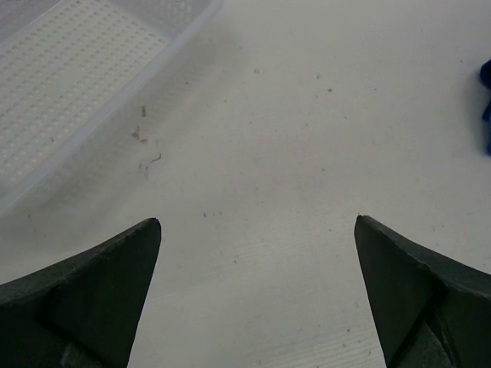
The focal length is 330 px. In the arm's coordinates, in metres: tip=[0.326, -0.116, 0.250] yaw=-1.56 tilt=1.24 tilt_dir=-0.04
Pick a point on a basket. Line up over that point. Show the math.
Basket: pixel (95, 31)
Going straight down, the gripper lands at: (235, 271)
Gap right in the picture: about -0.204 m
Gap up in the picture: about 0.306 m
Picture right, in the arm's axes = (cos(yaw), sin(yaw)) = (cos(-1.56), sin(-1.56)) = (0.011, -1.000)
Picture up, in the arm's axes = (-sin(yaw), cos(yaw)) = (1.000, 0.011)
Move = gap right * picture right + gap up * picture up = -0.204 * (0.011, -1.000) + 0.306 * (1.000, 0.011) = (0.304, 0.207) m
Target = tip + move = (0.326, -0.116) + (0.304, 0.207) = (0.630, 0.091) m
Distance to move = sqrt(0.304^2 + 0.207^2) = 0.368 m
Already lined up (within 0.02 m)? 0.368 >= 0.02, so no
